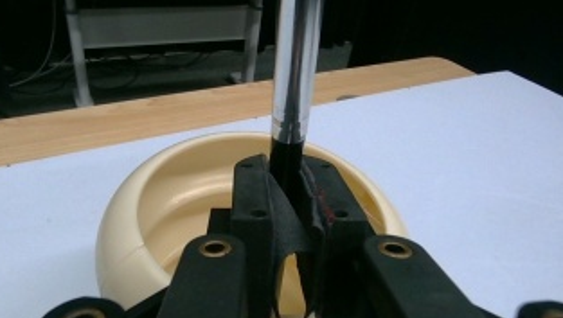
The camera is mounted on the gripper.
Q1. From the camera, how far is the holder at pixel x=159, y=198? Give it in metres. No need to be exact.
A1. ~0.14 m

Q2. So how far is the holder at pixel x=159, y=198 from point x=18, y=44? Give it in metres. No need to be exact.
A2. ~1.72 m

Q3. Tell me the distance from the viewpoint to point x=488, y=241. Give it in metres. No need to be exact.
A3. ~0.28 m

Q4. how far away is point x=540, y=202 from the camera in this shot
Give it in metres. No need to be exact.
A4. ~0.33 m

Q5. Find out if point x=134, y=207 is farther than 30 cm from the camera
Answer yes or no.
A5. no

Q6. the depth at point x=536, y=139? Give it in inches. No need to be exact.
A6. ~16 in

